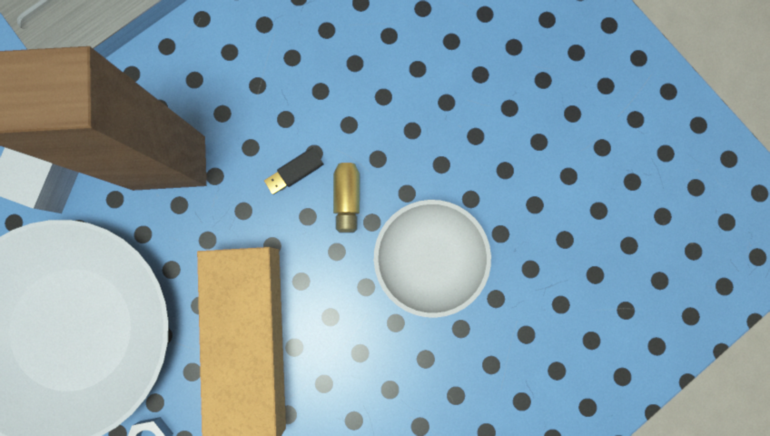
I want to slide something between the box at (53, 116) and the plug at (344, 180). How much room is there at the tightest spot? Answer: 0.093 meters
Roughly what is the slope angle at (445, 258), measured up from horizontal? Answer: 0°
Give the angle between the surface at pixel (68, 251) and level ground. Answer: 34°
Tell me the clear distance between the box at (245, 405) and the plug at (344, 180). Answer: 0.044 meters
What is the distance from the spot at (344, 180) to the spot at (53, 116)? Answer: 0.198 meters
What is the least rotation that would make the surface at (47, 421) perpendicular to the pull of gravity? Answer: 37°
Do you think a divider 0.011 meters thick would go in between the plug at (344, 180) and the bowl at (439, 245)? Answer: yep
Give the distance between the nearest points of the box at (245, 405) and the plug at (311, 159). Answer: 0.040 meters
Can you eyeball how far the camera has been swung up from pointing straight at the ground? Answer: 5°
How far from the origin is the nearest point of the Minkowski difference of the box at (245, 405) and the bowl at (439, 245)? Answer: 0.068 meters
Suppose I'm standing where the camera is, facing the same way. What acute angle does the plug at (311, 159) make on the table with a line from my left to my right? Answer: 33°
